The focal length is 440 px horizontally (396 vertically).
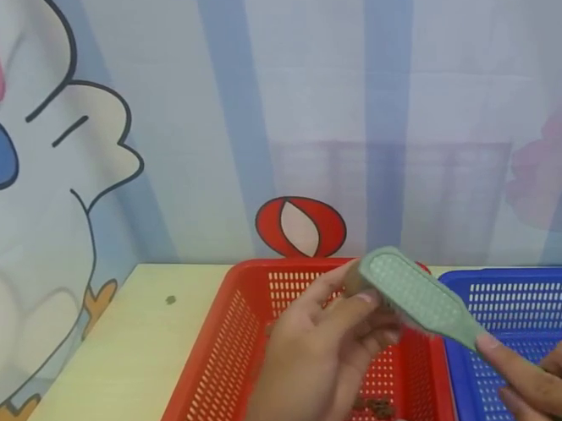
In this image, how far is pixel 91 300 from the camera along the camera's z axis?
676 millimetres

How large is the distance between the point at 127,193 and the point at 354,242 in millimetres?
344

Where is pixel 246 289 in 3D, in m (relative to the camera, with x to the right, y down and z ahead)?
(-0.042, 0.115, 0.592)

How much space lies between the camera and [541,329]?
1.749 feet

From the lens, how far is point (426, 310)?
0.893ft

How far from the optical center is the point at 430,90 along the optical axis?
513mm

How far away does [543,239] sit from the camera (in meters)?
0.63

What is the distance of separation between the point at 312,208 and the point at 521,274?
1.026ft

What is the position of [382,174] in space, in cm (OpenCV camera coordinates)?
(14.1, -5.5, 60.1)

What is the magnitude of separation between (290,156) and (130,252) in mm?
317

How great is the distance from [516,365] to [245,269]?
40.8 cm

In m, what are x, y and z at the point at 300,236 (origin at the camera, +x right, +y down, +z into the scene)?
(0.031, 0.046, 0.693)

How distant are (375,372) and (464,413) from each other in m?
0.17

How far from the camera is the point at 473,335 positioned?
250 millimetres

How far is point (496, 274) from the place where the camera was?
1.688 ft

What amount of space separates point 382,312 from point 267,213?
1.253ft

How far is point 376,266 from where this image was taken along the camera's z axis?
30.2 cm

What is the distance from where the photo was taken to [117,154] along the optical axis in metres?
0.66
